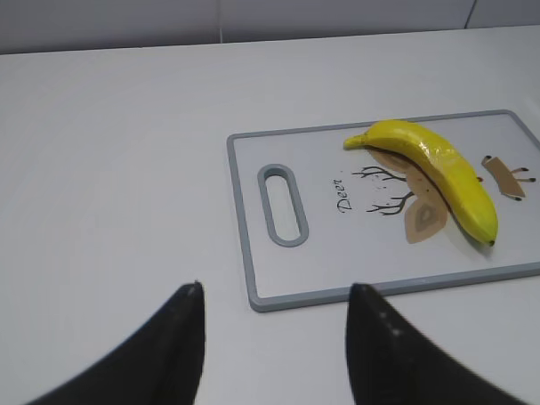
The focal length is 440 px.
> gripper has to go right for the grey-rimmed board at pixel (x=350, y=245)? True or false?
True
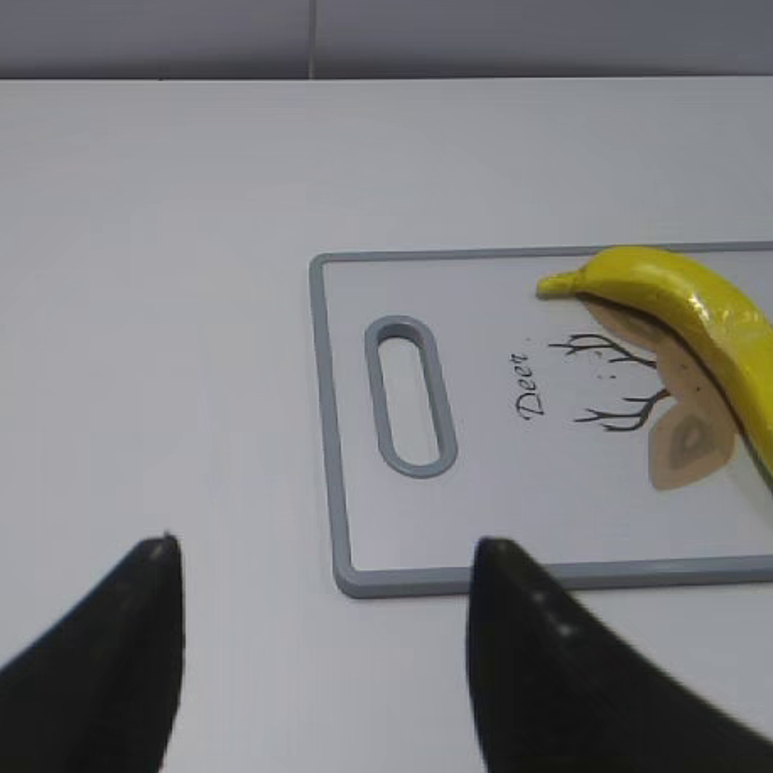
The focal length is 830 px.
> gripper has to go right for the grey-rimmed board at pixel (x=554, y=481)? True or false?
True
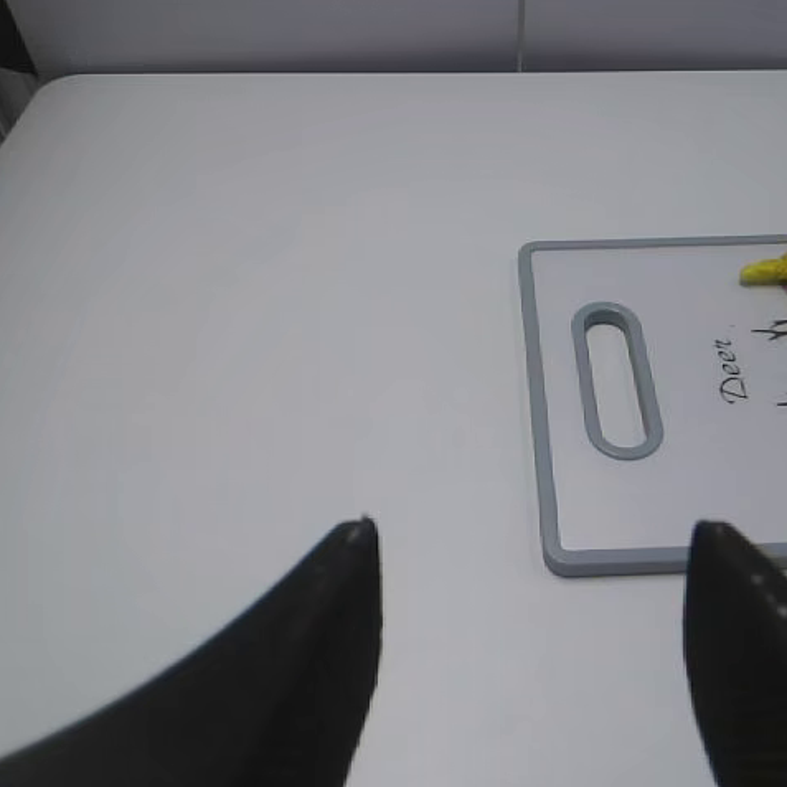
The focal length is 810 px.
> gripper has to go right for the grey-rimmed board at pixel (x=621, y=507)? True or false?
True
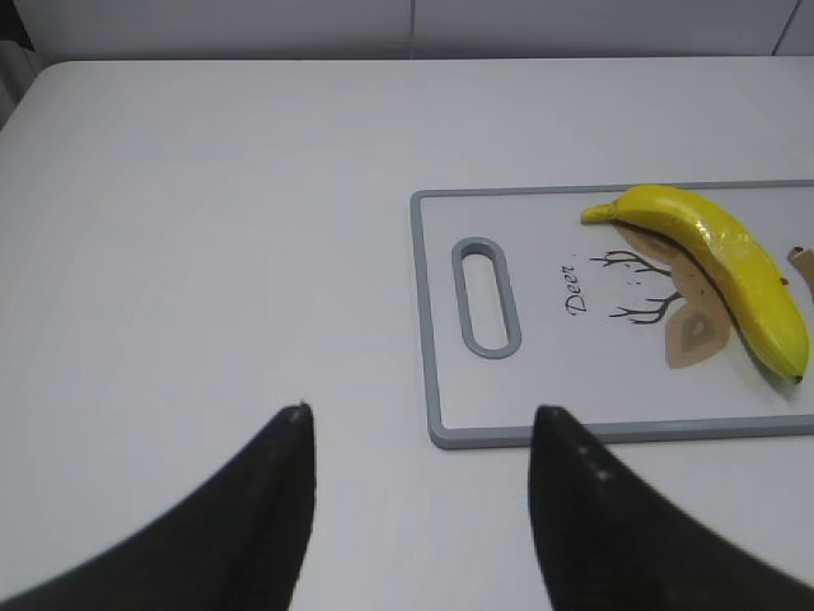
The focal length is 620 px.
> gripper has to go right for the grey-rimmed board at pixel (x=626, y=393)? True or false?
True
